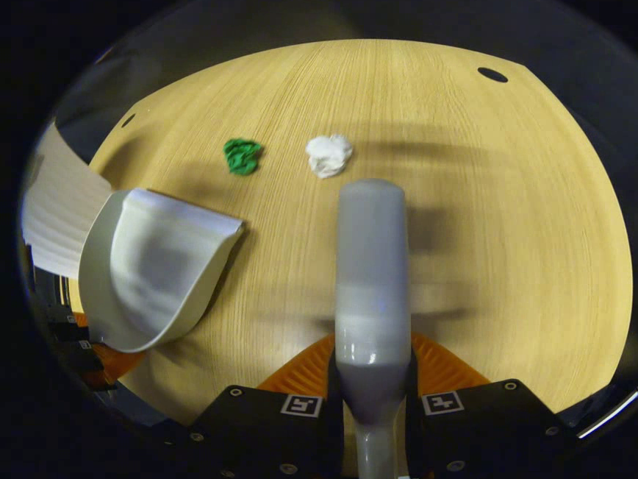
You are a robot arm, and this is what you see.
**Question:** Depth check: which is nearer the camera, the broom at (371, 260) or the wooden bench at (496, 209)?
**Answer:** the broom

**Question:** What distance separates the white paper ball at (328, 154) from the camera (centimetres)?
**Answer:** ~17.5 centimetres

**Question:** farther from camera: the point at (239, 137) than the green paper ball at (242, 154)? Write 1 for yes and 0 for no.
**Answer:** 1

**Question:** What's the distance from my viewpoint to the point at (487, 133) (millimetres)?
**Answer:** ~174 millimetres

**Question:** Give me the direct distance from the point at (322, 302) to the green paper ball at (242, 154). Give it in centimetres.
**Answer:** ~16.2 centimetres

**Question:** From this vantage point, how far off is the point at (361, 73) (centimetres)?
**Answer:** ~23.1 centimetres

